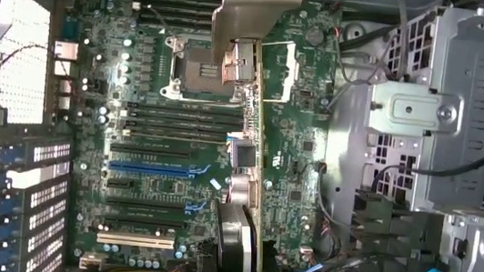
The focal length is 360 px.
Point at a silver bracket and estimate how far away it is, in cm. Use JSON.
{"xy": [402, 109], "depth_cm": 33.0}
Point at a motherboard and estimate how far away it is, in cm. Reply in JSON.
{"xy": [157, 118], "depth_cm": 39.9}
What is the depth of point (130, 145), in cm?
39.9
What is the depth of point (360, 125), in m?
0.42
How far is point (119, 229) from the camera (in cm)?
40.8
